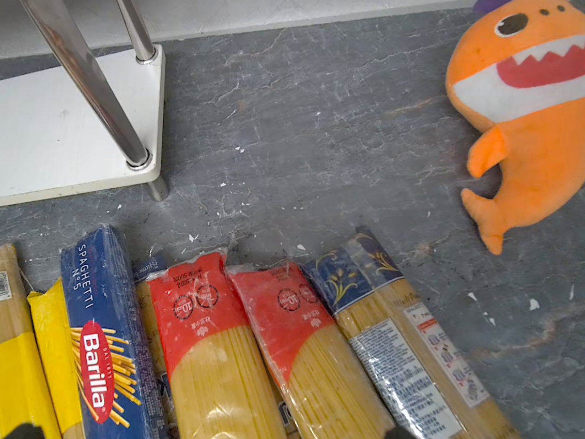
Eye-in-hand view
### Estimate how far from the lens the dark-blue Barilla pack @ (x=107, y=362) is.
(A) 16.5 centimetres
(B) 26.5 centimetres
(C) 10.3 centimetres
B

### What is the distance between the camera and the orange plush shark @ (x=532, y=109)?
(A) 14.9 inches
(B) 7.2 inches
A

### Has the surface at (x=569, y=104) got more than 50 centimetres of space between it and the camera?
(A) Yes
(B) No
B

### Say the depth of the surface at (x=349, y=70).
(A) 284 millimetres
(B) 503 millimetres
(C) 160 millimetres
B

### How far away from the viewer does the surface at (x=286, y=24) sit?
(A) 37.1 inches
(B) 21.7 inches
B

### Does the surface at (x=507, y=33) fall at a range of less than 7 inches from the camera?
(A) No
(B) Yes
A

